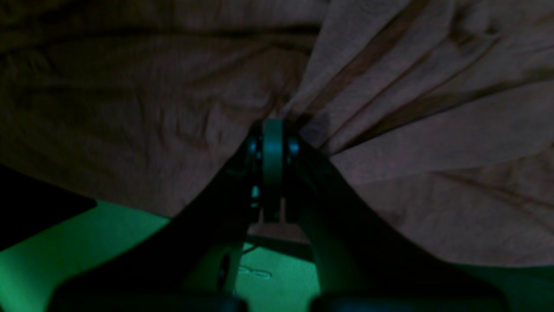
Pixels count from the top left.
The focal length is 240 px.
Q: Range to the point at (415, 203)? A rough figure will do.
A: 0.18 m.
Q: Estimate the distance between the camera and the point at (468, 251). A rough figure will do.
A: 0.18 m.
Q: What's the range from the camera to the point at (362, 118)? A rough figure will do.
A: 0.17 m.
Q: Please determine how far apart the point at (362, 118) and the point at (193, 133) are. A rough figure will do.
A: 0.13 m.
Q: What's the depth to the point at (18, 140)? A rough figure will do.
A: 0.23 m.
